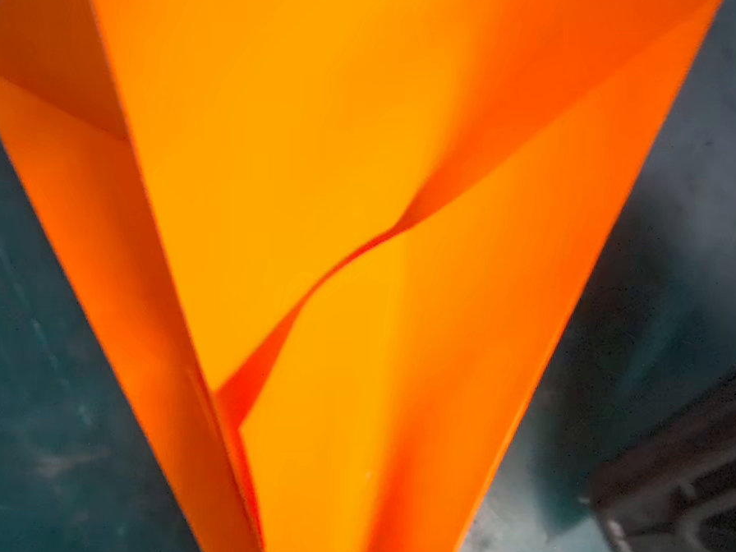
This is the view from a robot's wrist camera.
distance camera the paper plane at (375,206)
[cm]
7.7
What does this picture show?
A close-up of a piece of bright orange paper folded into a tapering shape, like a paper plane, over a dark, scuffed surface, with part of a dark object at the edge.
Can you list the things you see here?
Folded orange paper, dark surface, dark object
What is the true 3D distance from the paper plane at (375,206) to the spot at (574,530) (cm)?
7.6
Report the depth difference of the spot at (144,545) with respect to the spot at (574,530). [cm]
-2.4
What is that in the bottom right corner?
It's part of a dark, blurry object with openings in it, though it's not clear exactly what it is.
